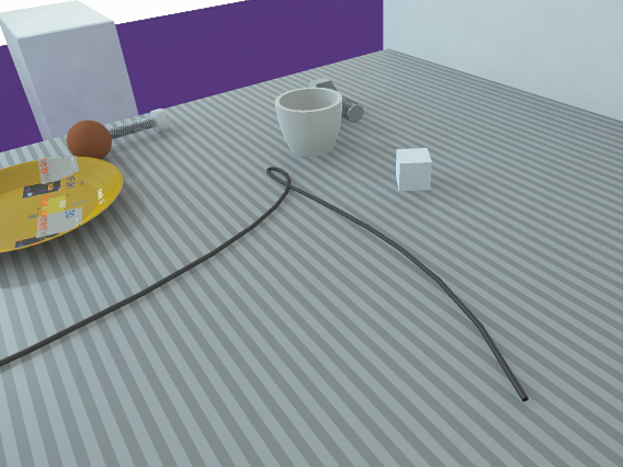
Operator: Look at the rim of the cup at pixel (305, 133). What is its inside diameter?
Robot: 5.5 cm
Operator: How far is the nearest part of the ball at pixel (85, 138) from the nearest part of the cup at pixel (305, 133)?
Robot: 16.3 cm
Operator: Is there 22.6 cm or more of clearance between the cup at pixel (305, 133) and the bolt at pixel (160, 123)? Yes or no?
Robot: no
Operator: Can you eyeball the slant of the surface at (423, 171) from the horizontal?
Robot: 90 degrees
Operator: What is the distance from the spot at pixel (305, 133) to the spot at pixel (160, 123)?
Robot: 17.5 cm
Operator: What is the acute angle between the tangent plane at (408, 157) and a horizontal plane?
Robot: 1 degree
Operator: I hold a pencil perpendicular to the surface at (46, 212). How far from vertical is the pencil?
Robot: 0 degrees
